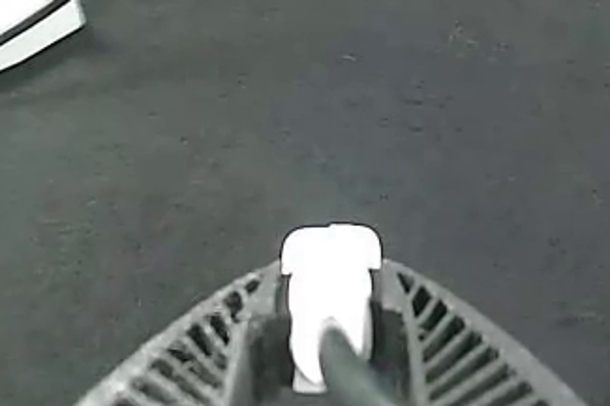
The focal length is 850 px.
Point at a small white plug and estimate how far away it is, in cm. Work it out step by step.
Position in the image: (333, 296)
Edges: (289, 312), (371, 303)
Size in pixels = √((371 - 289)² + (312 - 303)²) = 82 px
Physical size ≈ 1.2 cm
Distance = focal length · physical size / size in pixels = 850 · 1.2 / 82 = 12.4 cm
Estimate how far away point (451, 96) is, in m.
0.33
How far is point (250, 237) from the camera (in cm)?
29.0
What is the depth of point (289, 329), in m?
0.12
